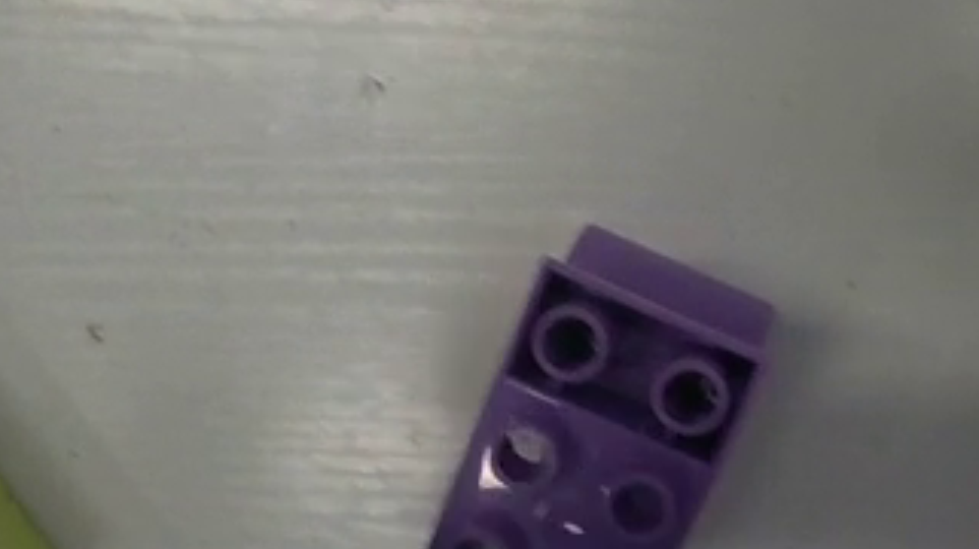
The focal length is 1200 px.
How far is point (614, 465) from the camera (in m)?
0.154
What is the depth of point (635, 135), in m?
0.175
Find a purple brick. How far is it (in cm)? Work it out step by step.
Pixel: (584, 492)
Edge pixels: (471, 441), (687, 535)
Span in the image = √((687 - 471)² + (535 - 441)²) = 236 px
Actual span ≈ 3.1 cm
Distance from the camera = focal length × actual span / span in the image = 1200 × 3.1 / 236 = 15.8 cm
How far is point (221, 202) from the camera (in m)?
0.187
